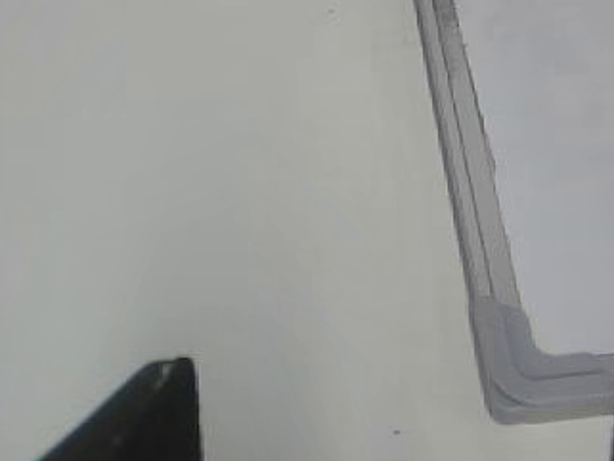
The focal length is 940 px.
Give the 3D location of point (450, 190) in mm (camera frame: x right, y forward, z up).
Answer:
(64, 415, 18)

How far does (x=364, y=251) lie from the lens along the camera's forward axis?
403 mm

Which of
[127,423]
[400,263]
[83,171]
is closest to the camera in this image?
[127,423]

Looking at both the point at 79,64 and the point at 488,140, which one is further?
the point at 79,64

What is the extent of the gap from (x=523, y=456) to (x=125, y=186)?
0.215m

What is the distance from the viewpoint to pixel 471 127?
0.428 meters

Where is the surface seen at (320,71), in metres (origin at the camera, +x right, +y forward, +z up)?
(0.007, 0.466, 0.079)

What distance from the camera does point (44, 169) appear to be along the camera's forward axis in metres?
0.453

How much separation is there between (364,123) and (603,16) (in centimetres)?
13.4

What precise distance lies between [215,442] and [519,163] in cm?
17.6

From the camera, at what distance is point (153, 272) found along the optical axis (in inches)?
16.19

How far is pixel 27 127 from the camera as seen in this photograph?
1.542 ft

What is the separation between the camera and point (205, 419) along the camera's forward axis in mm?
370

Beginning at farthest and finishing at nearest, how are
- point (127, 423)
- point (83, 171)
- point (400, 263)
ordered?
point (83, 171) → point (400, 263) → point (127, 423)

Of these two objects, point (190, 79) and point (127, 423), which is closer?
point (127, 423)

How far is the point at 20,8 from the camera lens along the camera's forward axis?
1.713ft

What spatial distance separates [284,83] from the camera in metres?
0.465

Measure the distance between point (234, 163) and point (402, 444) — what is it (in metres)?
0.157

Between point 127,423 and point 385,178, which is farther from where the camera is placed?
point 385,178

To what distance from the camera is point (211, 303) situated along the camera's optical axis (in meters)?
0.399

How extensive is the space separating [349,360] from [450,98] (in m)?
0.141

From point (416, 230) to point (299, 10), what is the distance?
15.5cm

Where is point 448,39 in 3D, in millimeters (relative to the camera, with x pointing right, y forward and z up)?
(71, 462, 96)
